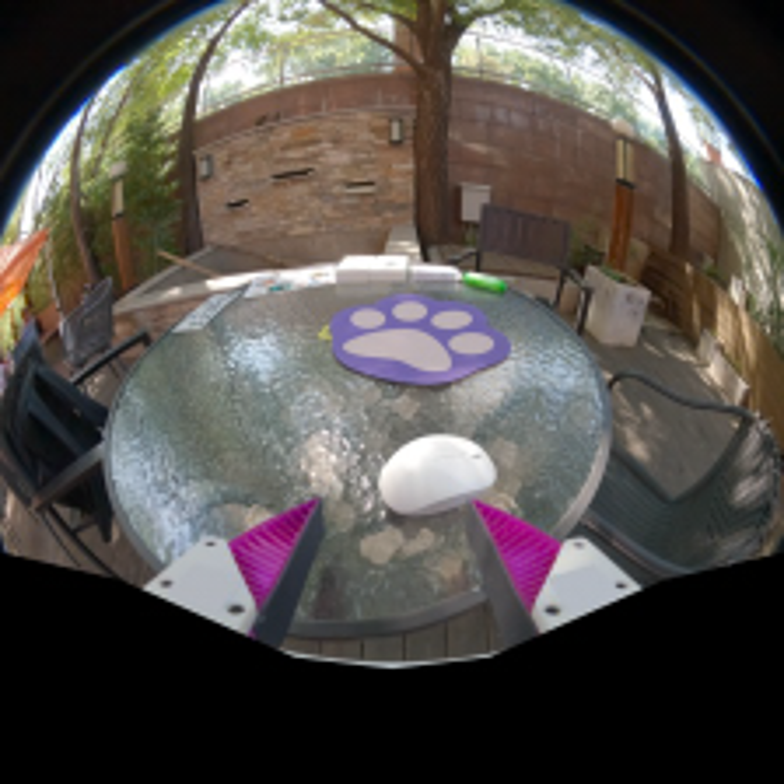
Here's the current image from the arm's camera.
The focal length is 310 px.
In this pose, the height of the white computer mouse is 36mm.
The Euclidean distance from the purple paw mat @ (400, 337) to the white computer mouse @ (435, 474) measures 257mm.
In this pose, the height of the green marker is 21mm.
